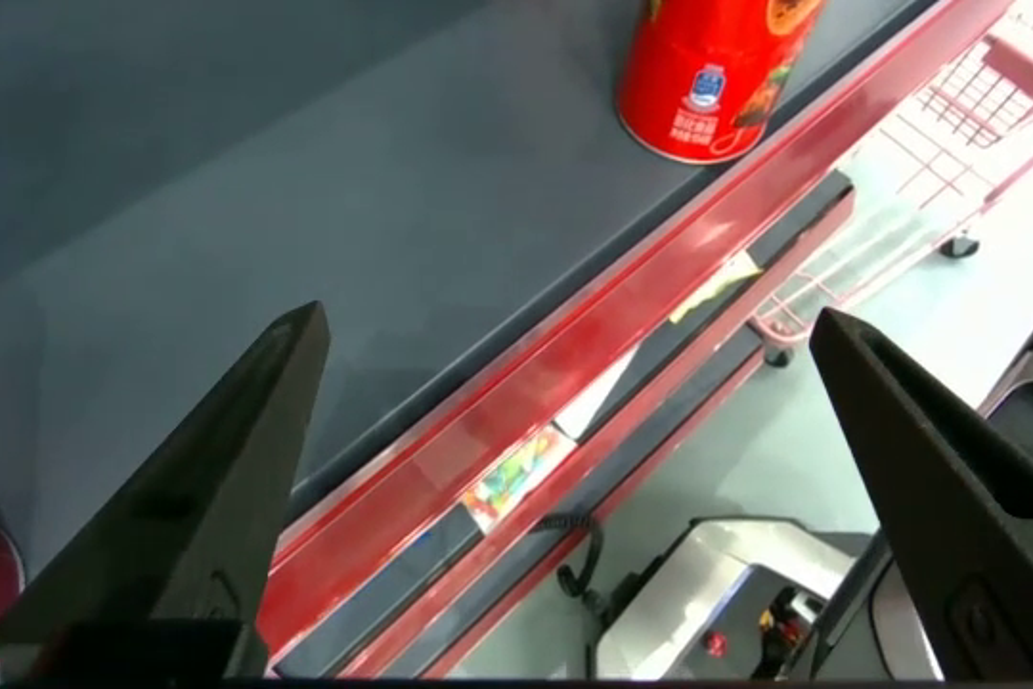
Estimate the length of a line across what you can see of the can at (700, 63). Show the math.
Real size ~ 6.2 cm
Opposite edges: (633, 41), (782, 91)
Size in the image = sqrt((782 - 633)**2 + (91 - 41)**2) = 157 px
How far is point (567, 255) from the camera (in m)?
0.244
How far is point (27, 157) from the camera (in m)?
0.255
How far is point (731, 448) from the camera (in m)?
1.233
